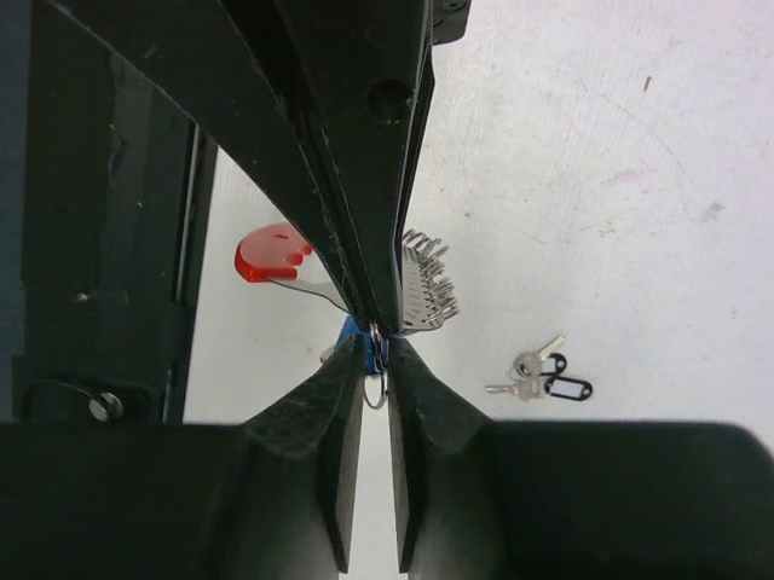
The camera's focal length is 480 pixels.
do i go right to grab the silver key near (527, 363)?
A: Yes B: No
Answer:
A: Yes
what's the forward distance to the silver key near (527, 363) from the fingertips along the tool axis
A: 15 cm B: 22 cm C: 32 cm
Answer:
A: 15 cm
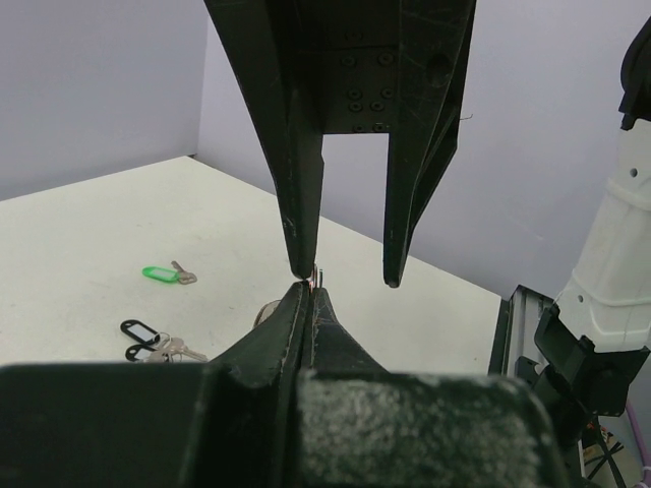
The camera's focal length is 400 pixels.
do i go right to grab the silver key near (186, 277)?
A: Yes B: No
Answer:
B: No
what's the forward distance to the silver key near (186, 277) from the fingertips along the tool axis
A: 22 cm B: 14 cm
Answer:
A: 22 cm
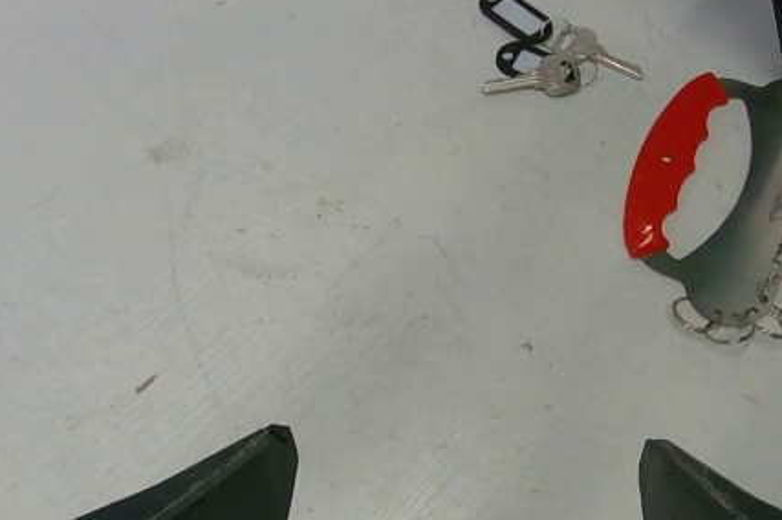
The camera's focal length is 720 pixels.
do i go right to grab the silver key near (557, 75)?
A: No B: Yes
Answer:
B: Yes
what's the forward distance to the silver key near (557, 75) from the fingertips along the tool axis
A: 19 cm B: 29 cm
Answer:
B: 29 cm
